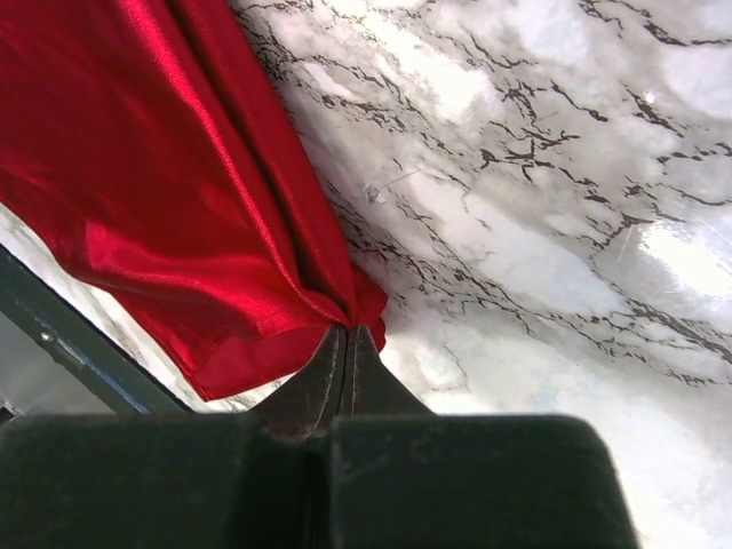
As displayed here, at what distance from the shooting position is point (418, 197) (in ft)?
0.483

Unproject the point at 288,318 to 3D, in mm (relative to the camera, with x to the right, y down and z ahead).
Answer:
(-34, 17, 188)

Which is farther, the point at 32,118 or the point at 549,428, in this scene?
the point at 32,118

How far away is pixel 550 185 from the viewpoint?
0.124m

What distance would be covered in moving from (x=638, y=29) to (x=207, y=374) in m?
0.266

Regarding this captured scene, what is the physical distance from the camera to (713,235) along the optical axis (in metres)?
0.111

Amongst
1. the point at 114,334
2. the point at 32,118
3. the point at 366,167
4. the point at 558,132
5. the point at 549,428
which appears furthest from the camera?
the point at 114,334

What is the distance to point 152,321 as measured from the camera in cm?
27.6

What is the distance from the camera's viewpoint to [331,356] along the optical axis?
0.114m

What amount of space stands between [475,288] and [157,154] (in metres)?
0.146

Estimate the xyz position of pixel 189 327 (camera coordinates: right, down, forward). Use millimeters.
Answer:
(-104, 29, 258)

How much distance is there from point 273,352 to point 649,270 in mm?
170

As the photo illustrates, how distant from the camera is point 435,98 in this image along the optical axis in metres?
0.127

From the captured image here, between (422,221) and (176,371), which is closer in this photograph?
(422,221)

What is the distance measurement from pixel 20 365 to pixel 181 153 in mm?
547

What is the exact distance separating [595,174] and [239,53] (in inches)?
4.51

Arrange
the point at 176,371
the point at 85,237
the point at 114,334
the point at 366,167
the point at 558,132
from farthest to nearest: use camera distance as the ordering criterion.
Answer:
the point at 114,334, the point at 176,371, the point at 85,237, the point at 366,167, the point at 558,132

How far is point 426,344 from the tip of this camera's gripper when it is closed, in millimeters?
45

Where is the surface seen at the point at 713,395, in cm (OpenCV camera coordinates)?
(10.4, 3.6, 13.4)

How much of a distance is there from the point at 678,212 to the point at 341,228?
10.6 centimetres

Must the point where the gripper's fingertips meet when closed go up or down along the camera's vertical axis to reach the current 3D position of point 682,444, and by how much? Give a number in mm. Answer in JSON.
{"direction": "down", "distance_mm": 37}

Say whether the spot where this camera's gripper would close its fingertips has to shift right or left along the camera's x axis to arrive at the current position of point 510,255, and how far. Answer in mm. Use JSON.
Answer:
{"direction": "right", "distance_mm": 51}

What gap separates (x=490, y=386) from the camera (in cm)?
17.8

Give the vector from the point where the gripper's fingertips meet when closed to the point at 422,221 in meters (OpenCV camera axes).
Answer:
(0.024, -0.038, 0.002)

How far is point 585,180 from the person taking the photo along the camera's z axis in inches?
4.69

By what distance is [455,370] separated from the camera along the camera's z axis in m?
0.182
